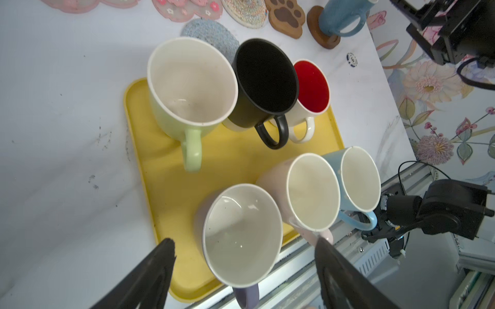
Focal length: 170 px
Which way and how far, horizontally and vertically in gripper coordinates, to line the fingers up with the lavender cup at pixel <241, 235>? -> 0.3 cm left / 11.2 cm down
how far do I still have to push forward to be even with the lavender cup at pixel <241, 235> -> 9.9 cm
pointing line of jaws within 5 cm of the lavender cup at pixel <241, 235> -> no
